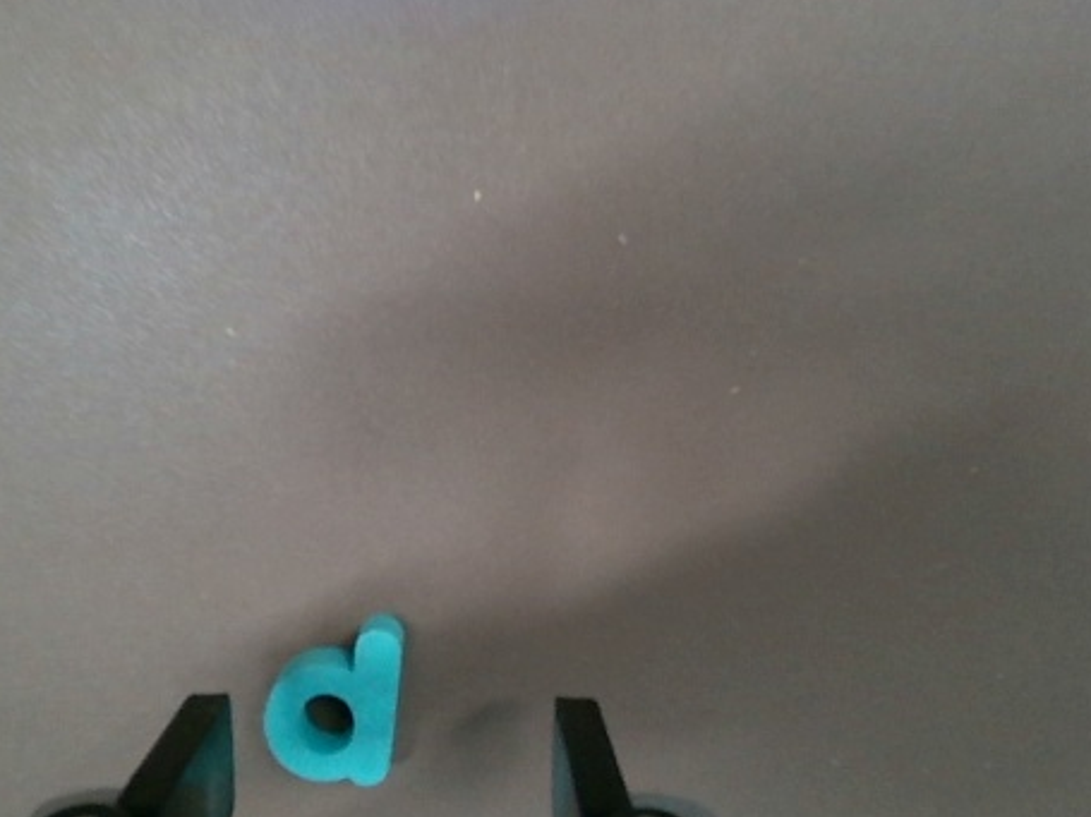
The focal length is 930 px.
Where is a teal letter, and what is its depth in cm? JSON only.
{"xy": [353, 753], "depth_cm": 17.3}
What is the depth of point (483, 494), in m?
0.173
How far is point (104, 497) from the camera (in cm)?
17.6
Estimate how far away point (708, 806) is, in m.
0.181
